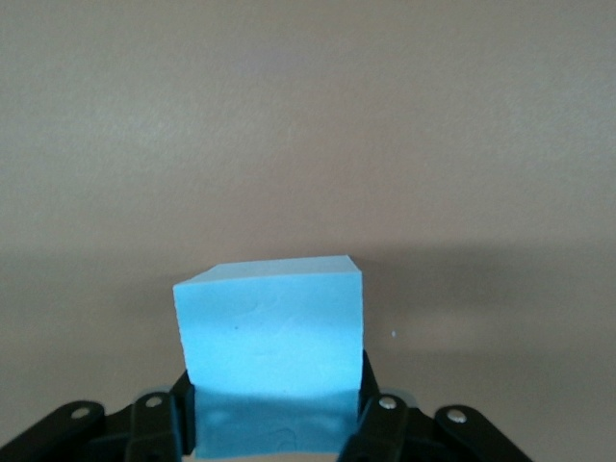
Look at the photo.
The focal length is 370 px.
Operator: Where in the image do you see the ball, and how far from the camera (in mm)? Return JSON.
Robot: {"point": null, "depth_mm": null}
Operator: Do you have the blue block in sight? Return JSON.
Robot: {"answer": true}
